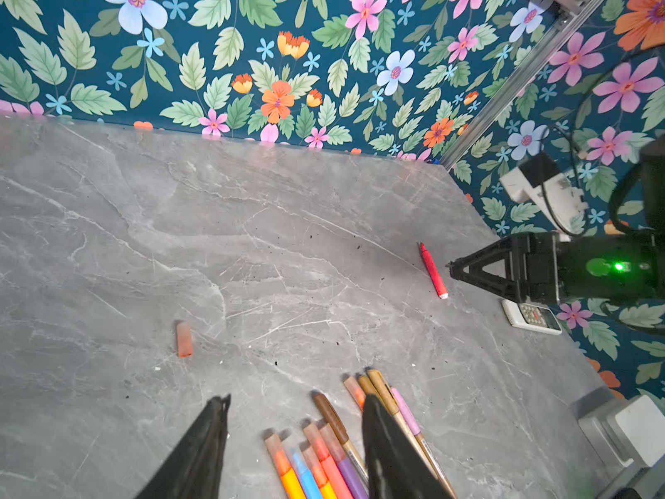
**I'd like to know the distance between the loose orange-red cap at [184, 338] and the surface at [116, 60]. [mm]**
417

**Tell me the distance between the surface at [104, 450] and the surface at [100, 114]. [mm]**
483

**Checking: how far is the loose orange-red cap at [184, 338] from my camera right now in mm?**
310

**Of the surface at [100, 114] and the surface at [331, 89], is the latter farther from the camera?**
Yes.

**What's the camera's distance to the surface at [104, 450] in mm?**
236

